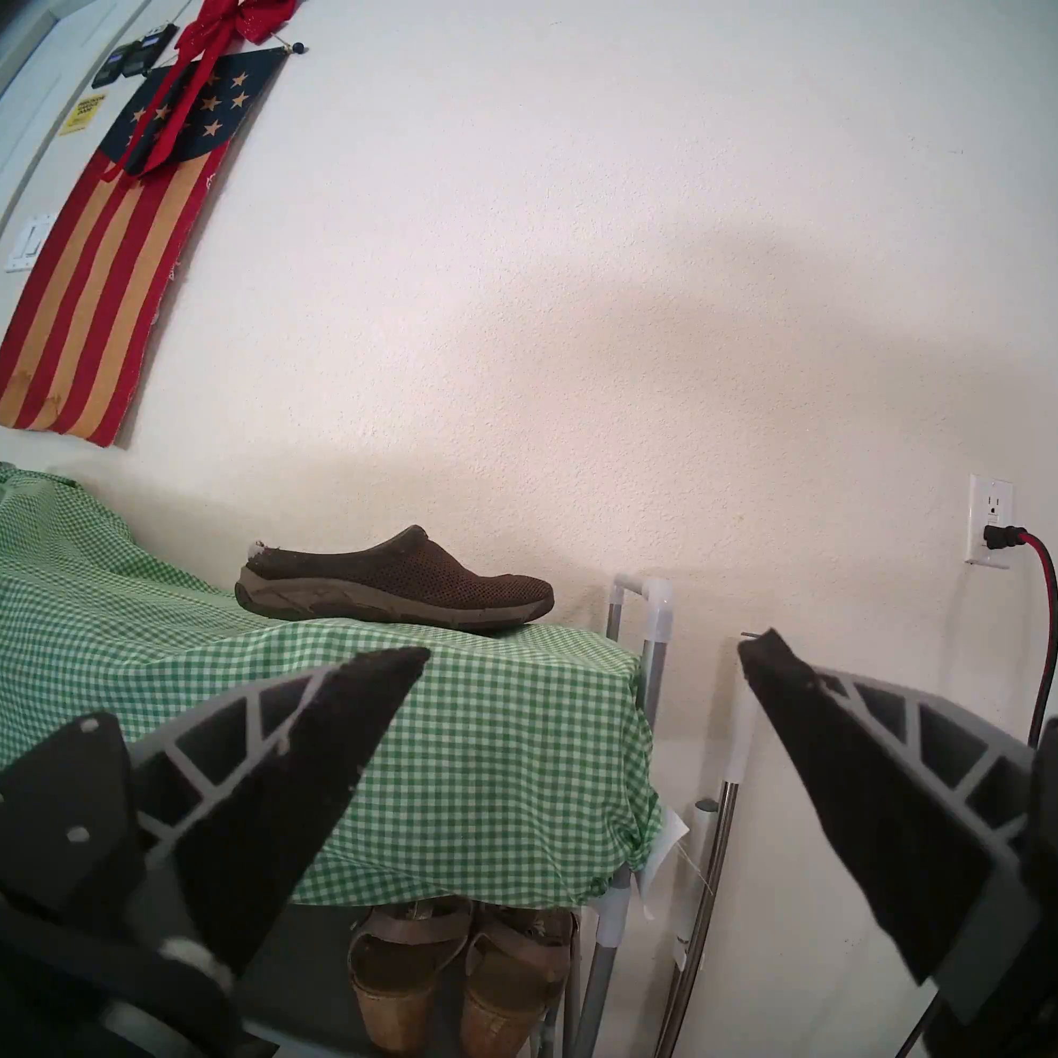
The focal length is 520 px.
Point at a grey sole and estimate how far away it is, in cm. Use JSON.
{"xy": [300, 596], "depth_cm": 36.6}
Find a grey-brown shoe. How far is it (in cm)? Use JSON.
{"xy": [404, 578], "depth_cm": 40.1}
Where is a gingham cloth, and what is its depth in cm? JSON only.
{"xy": [504, 787], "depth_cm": 24.9}
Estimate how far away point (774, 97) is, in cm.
68.0
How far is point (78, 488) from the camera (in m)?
0.566
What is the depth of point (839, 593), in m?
0.591
